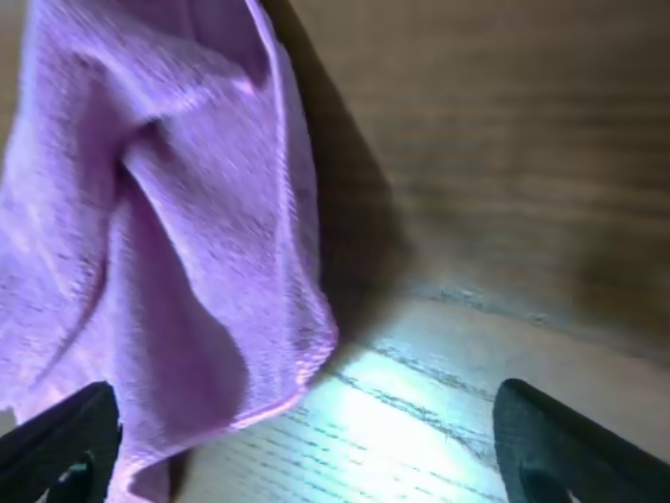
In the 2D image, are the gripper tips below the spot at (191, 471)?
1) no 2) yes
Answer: 1
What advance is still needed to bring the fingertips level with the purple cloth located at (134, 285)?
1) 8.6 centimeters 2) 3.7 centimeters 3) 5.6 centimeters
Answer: 1
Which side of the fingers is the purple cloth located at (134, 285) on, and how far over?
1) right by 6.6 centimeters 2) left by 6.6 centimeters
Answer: 2
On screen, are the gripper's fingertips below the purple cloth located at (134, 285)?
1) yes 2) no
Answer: 1
